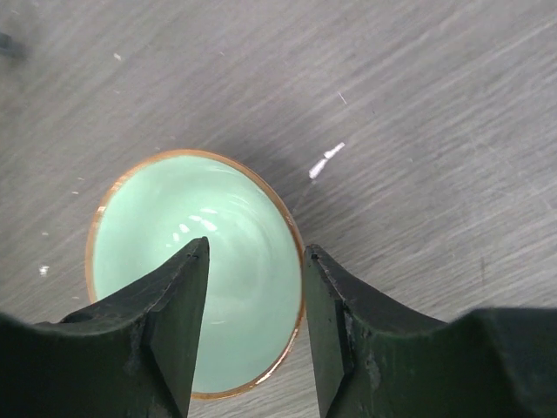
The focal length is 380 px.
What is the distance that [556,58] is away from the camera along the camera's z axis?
7.34 inches

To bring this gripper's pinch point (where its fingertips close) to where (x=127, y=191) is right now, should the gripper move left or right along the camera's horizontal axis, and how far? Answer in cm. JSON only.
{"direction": "left", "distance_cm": 6.8}

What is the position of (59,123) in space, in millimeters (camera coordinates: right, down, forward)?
(-166, -65, 276)

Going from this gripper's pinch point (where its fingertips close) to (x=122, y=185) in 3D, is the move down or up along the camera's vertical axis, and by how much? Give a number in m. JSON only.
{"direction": "up", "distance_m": 0.029}

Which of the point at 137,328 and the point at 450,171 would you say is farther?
the point at 450,171

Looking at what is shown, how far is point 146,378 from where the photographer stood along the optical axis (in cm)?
6.8

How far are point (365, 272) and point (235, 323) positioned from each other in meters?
0.078

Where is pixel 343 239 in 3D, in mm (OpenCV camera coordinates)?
(37, 18, 219)

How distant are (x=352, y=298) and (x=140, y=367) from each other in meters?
0.051

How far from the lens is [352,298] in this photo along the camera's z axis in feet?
0.301

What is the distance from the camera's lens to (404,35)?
206mm

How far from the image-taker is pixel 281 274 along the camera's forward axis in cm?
18.6

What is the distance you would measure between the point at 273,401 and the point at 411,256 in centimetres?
12.4

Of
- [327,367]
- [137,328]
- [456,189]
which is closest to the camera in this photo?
[137,328]

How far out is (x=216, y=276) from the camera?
0.220 metres

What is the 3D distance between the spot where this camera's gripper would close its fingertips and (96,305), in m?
0.073

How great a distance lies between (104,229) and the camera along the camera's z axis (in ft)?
0.636

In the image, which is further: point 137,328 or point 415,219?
point 415,219

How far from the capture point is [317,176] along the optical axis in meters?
0.222

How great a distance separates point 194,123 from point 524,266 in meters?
0.204

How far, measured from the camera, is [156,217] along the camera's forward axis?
8.23 inches

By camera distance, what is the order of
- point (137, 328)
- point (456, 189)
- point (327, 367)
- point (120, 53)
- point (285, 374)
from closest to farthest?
point (137, 328), point (327, 367), point (456, 189), point (285, 374), point (120, 53)

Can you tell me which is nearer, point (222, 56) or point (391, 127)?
point (391, 127)

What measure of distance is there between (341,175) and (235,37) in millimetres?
109

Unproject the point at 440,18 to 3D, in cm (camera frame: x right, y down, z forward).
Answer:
(8.5, -10.0, 20.0)

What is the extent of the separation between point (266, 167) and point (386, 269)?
0.092 m

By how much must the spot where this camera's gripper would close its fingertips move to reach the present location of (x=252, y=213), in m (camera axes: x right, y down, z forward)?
(-0.004, -0.015, 0.048)
